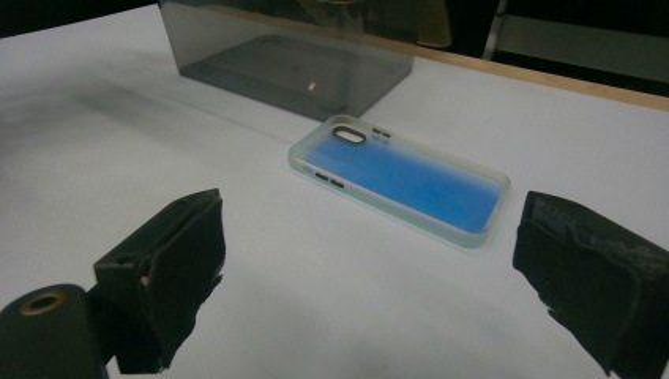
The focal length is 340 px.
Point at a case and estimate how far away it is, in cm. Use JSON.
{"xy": [442, 193], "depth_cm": 23.2}
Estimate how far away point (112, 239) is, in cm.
20.1
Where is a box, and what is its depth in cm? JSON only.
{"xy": [286, 51], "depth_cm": 28.0}
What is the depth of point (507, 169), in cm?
25.6
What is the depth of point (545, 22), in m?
1.43
